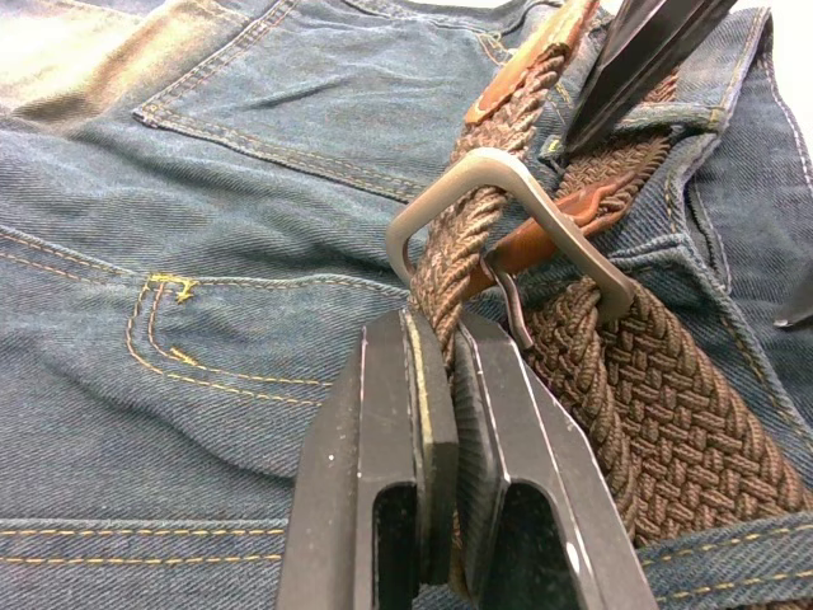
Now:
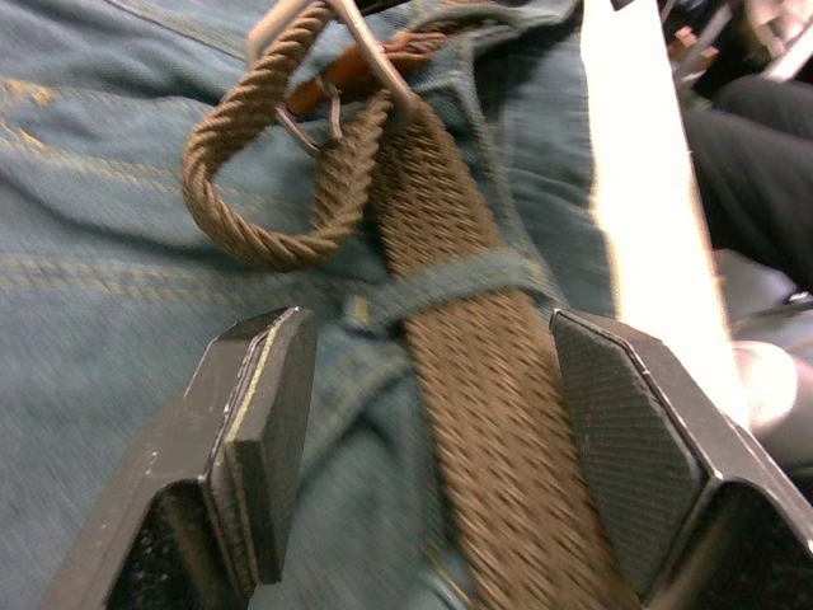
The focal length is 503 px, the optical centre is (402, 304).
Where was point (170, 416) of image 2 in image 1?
on the gripper
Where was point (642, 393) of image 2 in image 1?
on the gripper
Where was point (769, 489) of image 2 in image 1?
on the gripper
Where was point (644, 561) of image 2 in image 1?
on the gripper
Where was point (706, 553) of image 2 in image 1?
on the gripper
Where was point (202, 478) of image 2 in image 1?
on the gripper
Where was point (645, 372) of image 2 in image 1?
on the gripper
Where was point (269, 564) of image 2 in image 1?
on the gripper
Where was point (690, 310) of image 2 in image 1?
out of view
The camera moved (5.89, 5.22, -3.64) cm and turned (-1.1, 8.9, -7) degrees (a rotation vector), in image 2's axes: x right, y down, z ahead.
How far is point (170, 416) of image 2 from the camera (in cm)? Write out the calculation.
Match in image 1: it moves with the camera, so can't triangulate
Depth by eye ≈ 6.0 cm
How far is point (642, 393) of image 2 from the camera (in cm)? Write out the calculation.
Match in image 1: it moves with the camera, so can't triangulate
Depth by eye ≈ 6.5 cm
